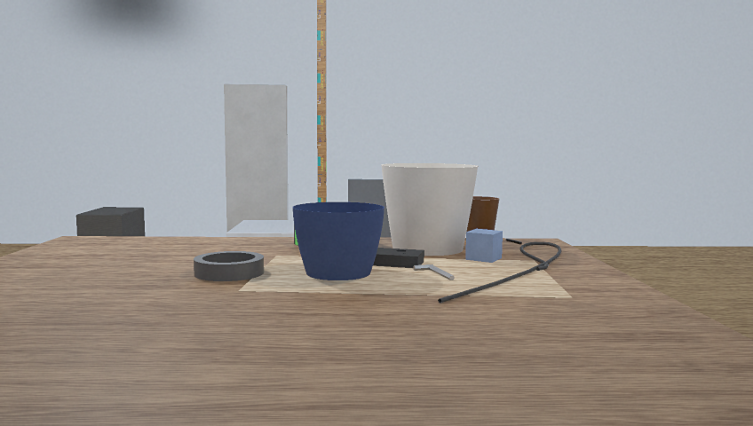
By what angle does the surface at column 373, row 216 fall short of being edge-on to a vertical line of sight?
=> 4 deg
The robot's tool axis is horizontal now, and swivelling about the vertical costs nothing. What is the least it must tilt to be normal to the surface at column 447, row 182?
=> 8 deg
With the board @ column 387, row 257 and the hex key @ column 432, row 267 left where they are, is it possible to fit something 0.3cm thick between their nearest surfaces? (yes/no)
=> Yes
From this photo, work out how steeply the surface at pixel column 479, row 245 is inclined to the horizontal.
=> 90 deg
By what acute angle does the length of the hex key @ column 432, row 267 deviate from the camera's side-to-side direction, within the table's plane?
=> 71 deg
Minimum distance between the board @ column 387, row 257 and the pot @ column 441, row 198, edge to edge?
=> 4.9cm
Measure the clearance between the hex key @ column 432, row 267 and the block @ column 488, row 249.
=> 9.5cm
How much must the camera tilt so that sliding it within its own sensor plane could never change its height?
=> 83 deg
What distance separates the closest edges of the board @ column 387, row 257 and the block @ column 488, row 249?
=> 7.2cm
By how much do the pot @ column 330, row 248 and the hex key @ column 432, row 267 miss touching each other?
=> 6.4cm
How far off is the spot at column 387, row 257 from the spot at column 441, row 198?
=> 14.9cm
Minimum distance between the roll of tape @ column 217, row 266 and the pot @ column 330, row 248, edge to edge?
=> 5.4cm
